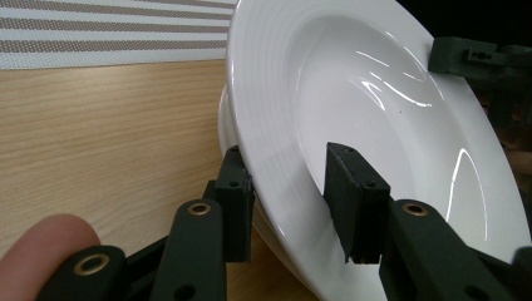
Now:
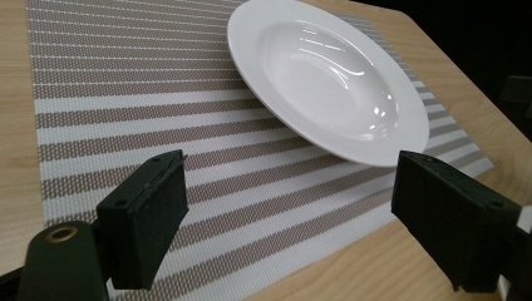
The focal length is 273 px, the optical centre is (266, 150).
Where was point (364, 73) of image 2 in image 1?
out of view
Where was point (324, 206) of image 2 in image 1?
[49, 34]
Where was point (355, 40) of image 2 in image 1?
out of view
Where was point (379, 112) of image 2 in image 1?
out of view
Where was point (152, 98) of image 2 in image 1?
out of view
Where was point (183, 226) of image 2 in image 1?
out of view
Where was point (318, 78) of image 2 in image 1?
out of view
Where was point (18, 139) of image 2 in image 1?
out of view
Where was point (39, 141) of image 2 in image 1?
out of view
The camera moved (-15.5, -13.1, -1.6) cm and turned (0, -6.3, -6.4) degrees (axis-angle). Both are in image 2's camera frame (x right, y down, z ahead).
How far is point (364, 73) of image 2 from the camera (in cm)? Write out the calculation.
In image 1: out of view, so can't triangulate
Depth by eye ≈ 30.5 cm
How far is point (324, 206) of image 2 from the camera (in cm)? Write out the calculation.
In image 1: (49, 34)
Lens distortion: small
Without the rotation = (49, 34) rotated by (0, 6.3, 6.4) degrees = (107, 22)
Disparity in x = 107 - 324 = -217 px
Pixels from centre = 107 - 266 = -159 px
Depth = (focal length × move right - pixels from centre × move ahead) / disparity = (273 × (-15.5) - (-159) × (-1.6)) / (-217) = (-4231.5 - 254.4) / (-217) = -4485.9 / (-217) = 20.7 cm
